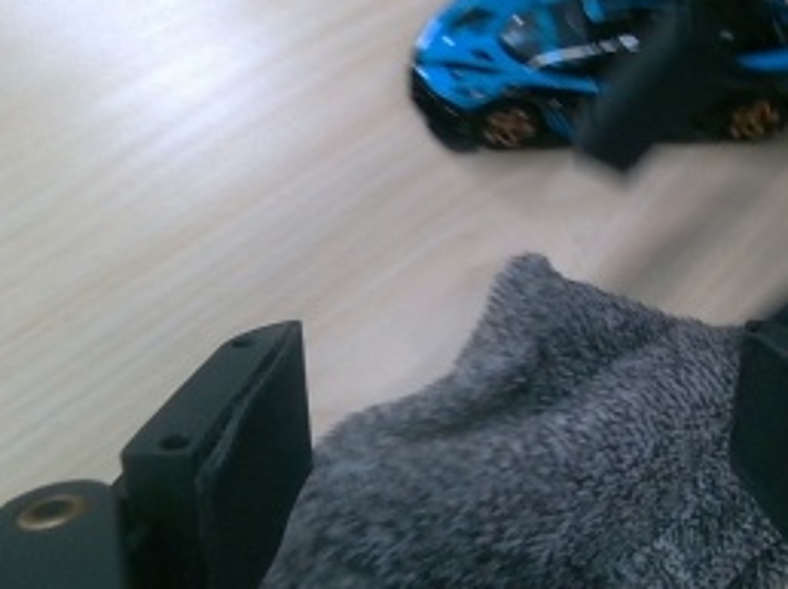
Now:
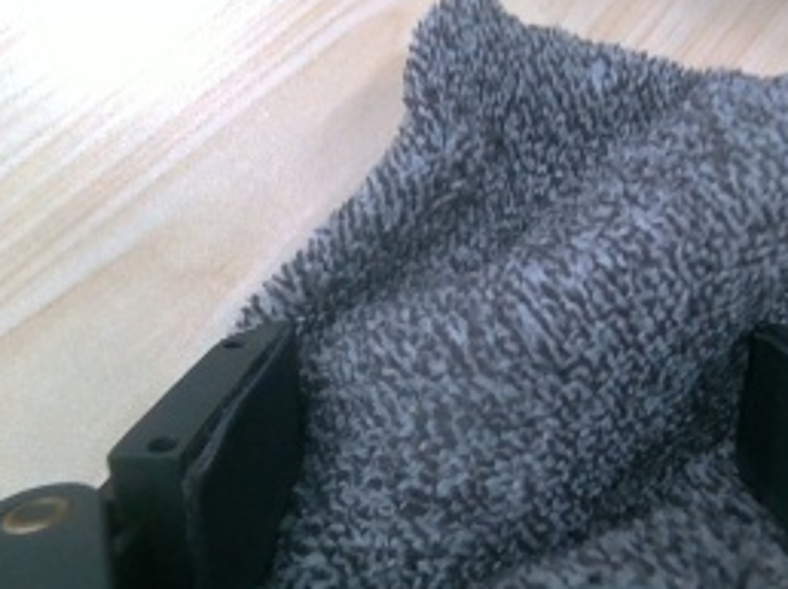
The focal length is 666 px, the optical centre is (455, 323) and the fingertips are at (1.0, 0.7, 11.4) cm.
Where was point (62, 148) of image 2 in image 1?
[213, 298]
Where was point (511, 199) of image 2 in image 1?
[547, 392]
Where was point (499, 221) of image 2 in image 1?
[537, 404]
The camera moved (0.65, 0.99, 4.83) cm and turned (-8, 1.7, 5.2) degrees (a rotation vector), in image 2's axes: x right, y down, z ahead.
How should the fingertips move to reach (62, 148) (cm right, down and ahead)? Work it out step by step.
In image 1: (213, 298)
Lens distortion: small
Corrected for the turn = (213, 298) rotated by (8, -1.7, -5.2) degrees = (181, 227)
Shift in x = 181 − 62 = 119 px
Pixels from centre = 181 − 455 = -274 px
Depth = (focal length × move right − pixels from centre × move ahead) ÷ shift = (666 × 0.65 − (-274) × 4.83) ÷ 119 = (432.9 − (-1323.42)) ÷ 119 = 1756.32 ÷ 119 = 14.8 cm
Right of the camera = (x − centre x) × depth ÷ focal length = (62 − 455) × 14.8 ÷ 666 = -8.7 cm
Down from the camera = (y − centre y) × depth ÷ focal length = (148 − 323) × 14.8 ÷ 666 = -3.9 cm
From the fingertips = (right, down, depth) − fingertips = (-8.7, -3.9, 14.8) − (1.0, 0.7, 11.4) = (-9.7, -4.6, 3.4) cm
Would closing now pinch that exact spot? no
